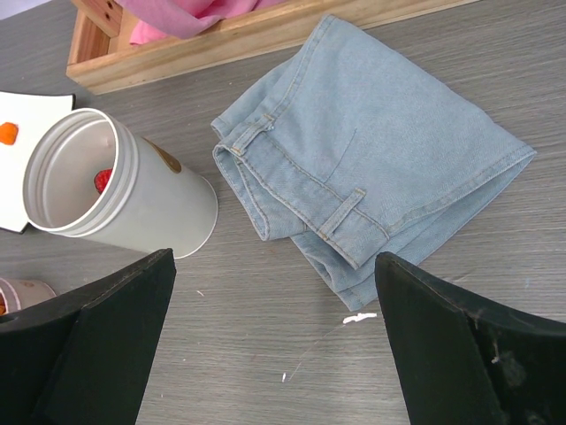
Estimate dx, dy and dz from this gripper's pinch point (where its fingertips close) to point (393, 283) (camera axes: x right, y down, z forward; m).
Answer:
(0.044, 0.007, -0.023)

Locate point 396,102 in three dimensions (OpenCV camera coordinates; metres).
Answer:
(0.113, -0.109, 0.331)

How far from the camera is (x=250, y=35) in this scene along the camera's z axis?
40.4 cm

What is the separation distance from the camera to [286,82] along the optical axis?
1.234 feet

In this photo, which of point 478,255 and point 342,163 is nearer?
point 478,255

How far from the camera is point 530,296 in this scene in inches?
10.96

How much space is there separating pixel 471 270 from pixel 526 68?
7.82 inches

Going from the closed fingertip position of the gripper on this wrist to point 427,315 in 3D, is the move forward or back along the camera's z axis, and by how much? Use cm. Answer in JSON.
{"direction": "back", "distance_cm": 5.2}

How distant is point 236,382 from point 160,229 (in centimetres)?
16.7

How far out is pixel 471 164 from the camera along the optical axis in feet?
0.956

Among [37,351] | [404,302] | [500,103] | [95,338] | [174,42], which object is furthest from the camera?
[174,42]

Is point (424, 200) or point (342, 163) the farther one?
point (342, 163)

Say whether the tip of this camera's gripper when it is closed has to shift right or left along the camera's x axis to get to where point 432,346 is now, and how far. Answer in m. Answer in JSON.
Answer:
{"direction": "right", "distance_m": 0.044}

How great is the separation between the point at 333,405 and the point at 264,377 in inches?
2.71

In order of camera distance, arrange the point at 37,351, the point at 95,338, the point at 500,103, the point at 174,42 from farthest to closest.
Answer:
1. the point at 174,42
2. the point at 500,103
3. the point at 95,338
4. the point at 37,351

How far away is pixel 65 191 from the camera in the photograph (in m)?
0.326

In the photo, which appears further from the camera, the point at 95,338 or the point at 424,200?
the point at 424,200

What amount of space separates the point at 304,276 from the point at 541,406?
28.7 cm

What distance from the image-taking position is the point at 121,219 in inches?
11.05

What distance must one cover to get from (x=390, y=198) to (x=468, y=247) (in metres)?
0.080

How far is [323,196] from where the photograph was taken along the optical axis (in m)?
0.336

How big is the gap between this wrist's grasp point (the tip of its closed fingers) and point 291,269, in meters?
0.206

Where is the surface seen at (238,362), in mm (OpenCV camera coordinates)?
(-40, 146, 346)

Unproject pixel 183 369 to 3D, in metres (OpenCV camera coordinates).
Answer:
(-0.100, 0.161, 0.363)

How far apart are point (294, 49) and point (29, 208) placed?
1.070 ft

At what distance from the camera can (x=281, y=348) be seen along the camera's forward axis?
335 millimetres

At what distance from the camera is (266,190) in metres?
0.351
